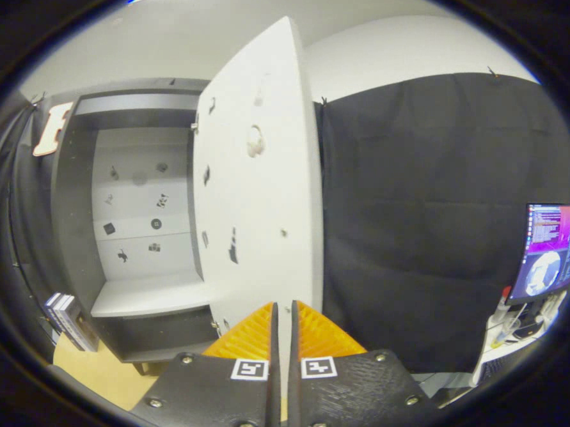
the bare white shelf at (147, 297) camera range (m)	0.425
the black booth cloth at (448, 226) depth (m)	0.623
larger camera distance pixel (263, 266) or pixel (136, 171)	pixel (136, 171)
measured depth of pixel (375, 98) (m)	0.829
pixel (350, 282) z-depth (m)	1.011
